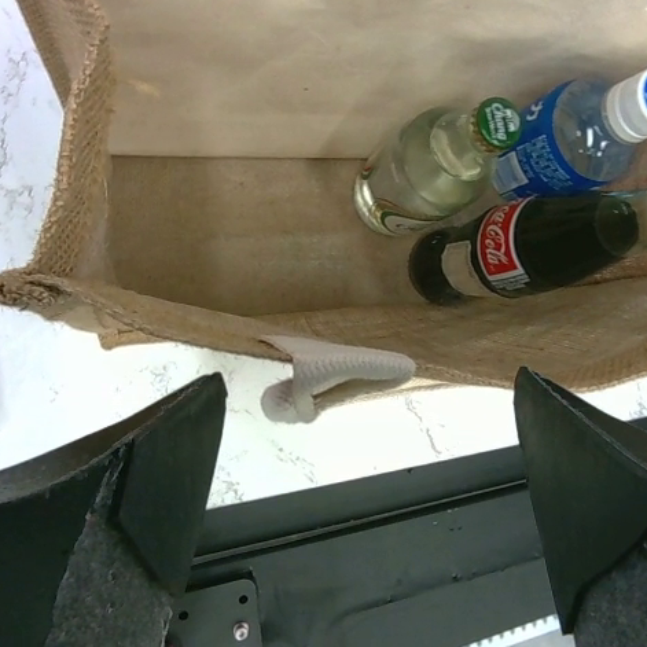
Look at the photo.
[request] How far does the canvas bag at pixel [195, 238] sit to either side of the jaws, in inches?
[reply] It's 4.9 inches to the left.
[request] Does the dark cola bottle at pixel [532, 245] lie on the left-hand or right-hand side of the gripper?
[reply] Pretty sure it's right.
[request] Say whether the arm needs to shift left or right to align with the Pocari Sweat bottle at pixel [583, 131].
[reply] Right.
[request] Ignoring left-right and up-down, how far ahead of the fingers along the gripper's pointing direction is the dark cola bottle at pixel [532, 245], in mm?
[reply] 135 millimeters more.
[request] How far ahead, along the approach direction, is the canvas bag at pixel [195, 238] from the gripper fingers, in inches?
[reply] Around 8.1 inches forward.
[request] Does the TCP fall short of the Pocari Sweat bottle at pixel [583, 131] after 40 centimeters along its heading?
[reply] No
